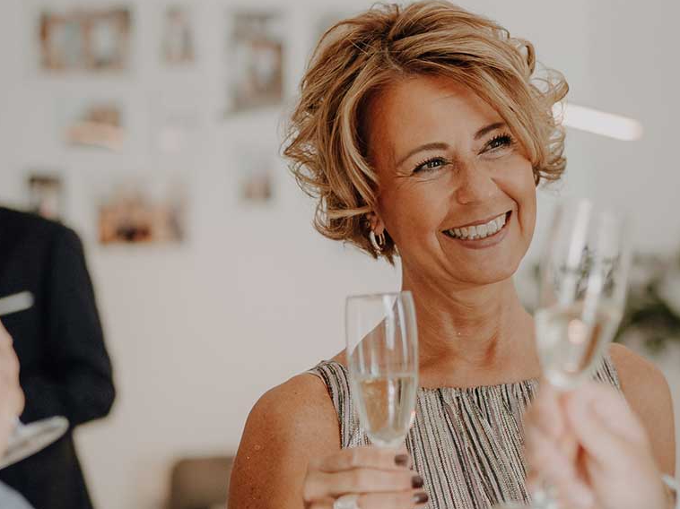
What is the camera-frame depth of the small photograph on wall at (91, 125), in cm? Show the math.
Edge pixels: (67, 126), (124, 126)
Actual size across the view: about 24.4 cm
Size in the image = 124 - 67 = 57 px
Focal length: about 1380 px
Depth = focal length * actual size / size in the image = 1380 * 24.4 / 57 = 590.7 cm
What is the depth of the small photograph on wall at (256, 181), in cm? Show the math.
Edge pixels: (256, 151), (256, 205)
Actual size across the view: about 23.8 cm
Size in the image = 205 - 151 = 54 px
Depth = focal length * actual size / size in the image = 1380 * 23.8 / 54 = 608.2 cm
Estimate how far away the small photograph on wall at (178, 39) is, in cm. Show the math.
Edge pixels: (178, 4), (178, 67)
Actual size across the view: about 27.4 cm
Size in the image = 67 - 4 = 63 px
Depth = focal length * actual size / size in the image = 1380 * 27.4 / 63 = 600.2 cm
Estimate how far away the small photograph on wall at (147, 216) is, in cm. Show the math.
Edge pixels: (97, 216), (186, 214)
Actual size across the view: about 38.5 cm
Size in the image = sqrt((186 - 97)^2 + (216 - 214)^2) = 89 px
Depth = focal length * actual size / size in the image = 1380 * 38.5 / 89 = 597.0 cm
